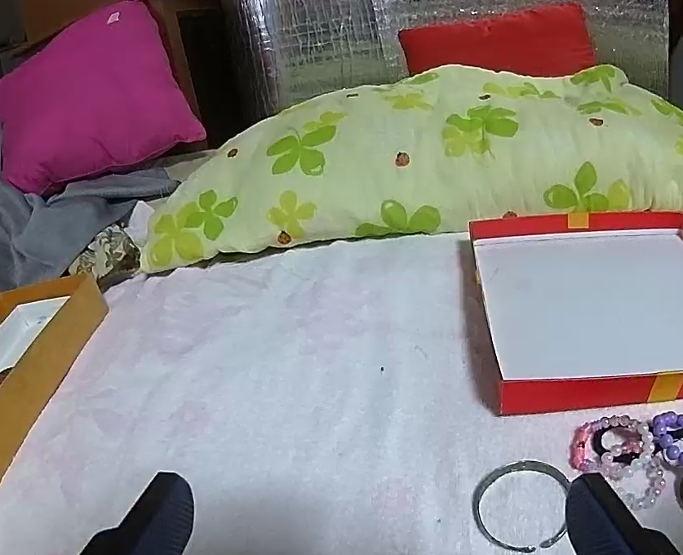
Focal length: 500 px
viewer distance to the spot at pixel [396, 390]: 37.8 cm.
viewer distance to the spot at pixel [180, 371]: 45.2 cm.
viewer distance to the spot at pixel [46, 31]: 90.6 cm.
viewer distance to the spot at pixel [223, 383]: 42.3 cm.
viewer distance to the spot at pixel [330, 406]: 37.5 cm.
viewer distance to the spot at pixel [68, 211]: 70.3 cm.
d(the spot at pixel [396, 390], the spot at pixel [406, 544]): 13.5 cm.
